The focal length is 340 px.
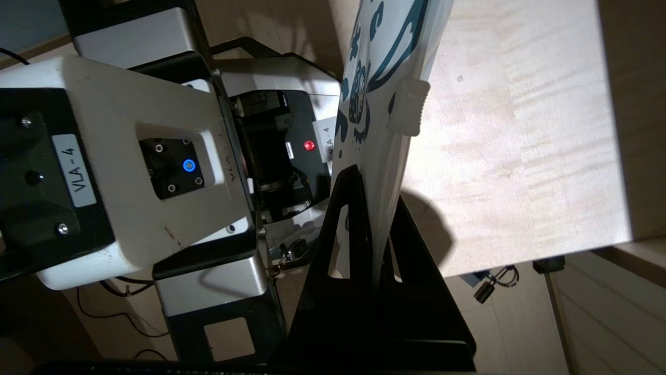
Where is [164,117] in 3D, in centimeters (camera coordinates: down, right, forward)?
(-6.1, -14.7, 29.3)

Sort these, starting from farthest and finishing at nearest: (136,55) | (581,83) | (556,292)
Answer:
(556,292), (136,55), (581,83)

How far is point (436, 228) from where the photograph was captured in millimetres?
311

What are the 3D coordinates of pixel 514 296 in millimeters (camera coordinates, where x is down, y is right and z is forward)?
(389, 651, 1195)

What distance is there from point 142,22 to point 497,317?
4.368ft

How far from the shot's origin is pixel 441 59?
291 millimetres

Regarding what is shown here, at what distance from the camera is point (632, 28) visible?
27.3cm

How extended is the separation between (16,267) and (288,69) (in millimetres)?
751

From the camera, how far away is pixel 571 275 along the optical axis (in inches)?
36.85

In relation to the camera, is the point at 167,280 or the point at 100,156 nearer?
the point at 100,156

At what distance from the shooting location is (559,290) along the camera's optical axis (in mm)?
1061

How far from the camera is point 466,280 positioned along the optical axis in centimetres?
119.8

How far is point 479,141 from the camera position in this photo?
0.974 ft

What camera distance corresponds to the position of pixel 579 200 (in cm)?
29.4

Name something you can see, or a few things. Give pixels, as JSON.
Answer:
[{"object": "white zip slider", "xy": [409, 107]}, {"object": "bag", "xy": [388, 47]}]

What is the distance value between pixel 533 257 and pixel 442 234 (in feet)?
0.276

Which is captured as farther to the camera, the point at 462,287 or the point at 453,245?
the point at 462,287

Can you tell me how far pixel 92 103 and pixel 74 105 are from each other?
15 millimetres
